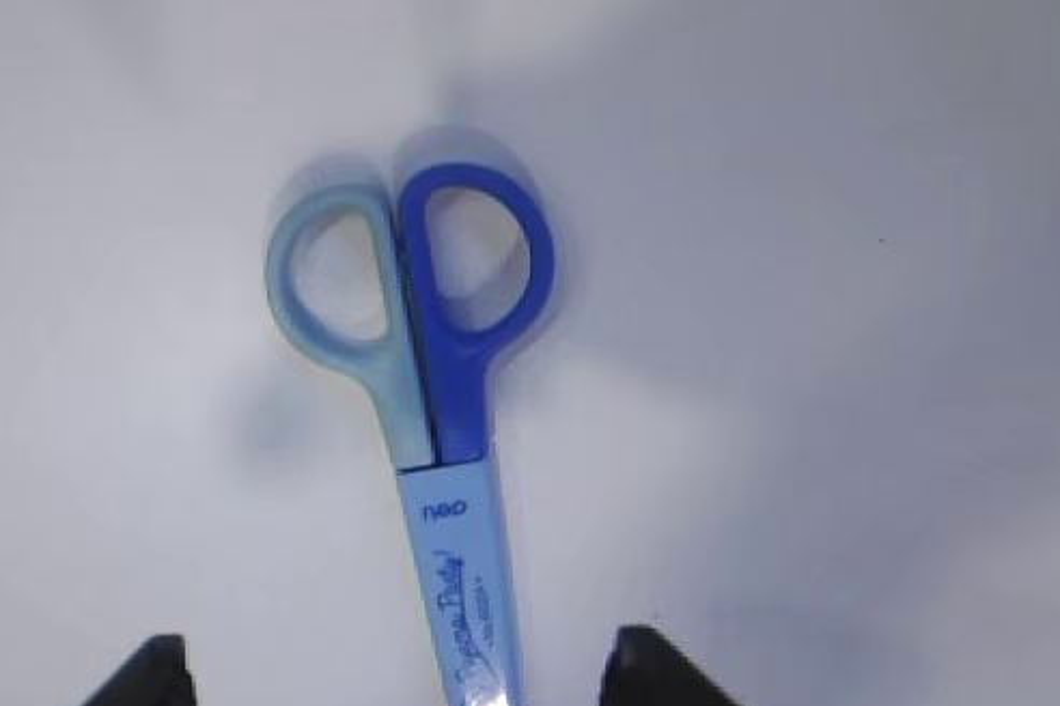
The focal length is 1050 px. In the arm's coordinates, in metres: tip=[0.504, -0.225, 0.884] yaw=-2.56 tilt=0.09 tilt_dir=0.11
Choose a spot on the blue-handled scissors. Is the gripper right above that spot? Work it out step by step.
Blue-handled scissors: at (438, 425)
Where the gripper would land: (418, 404)
Offset right in the picture ~ 0.004 m
Offset up in the picture ~ -0.004 m
Picture right, in the arm's axes = (cos(yaw), sin(yaw)) = (cos(-2.56), sin(-2.56)) = (-0.836, -0.549)
Picture up, in the arm's axes = (-sin(yaw), cos(yaw)) = (0.549, -0.836)
Move = offset right * picture right + offset up * picture up = 0.004 * (-0.836, -0.549) + (-0.004) * (0.549, -0.836) = (-0.006, 0.001) m
New position = tip + move = (0.504, -0.225) + (-0.006, 0.001) = (0.498, -0.224) m
Length of the move = sqrt((-0.006)**2 + 0.001**2) = 0.006 m
Lined up (within 0.02 m)? 0.006 < 0.02, so yes
